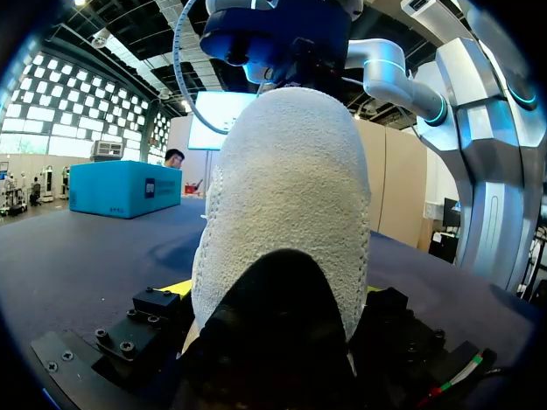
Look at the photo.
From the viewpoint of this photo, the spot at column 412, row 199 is 2.2 meters away.
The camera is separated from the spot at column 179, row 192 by 0.7 meters.
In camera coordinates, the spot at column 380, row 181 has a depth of 2.2 meters.
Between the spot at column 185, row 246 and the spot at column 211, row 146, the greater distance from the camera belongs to the spot at column 211, row 146.
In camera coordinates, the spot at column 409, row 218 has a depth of 2.2 meters.
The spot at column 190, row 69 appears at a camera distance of 3.5 meters.
